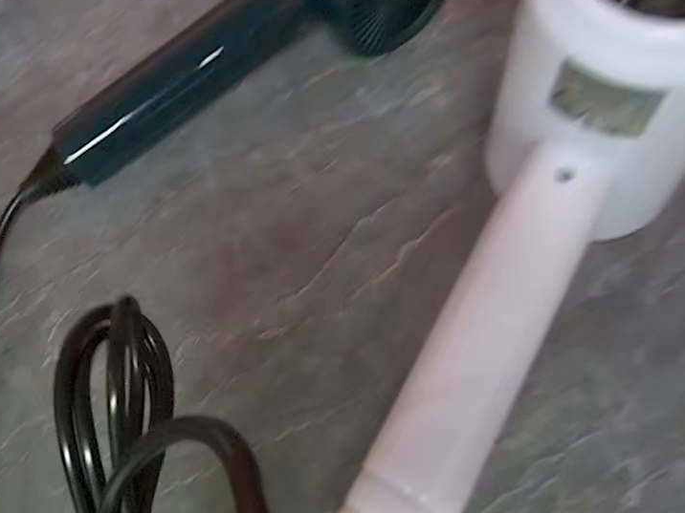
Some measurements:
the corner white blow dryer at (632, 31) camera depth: 18.7 cm
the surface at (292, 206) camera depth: 29.6 cm
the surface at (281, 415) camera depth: 26.1 cm
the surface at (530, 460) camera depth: 24.9 cm
